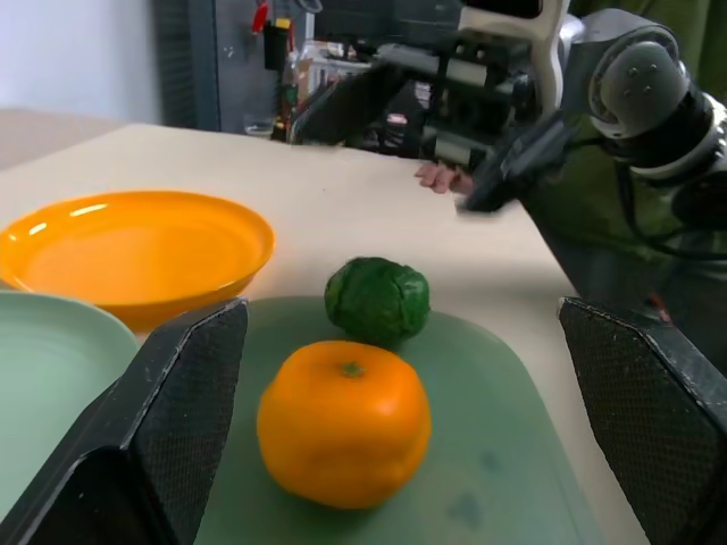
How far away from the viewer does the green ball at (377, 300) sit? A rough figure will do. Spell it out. twenty-six centimetres
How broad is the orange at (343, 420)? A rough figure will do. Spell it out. seven centimetres
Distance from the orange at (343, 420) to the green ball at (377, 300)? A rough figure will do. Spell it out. ten centimetres
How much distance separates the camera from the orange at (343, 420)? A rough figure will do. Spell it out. sixteen centimetres
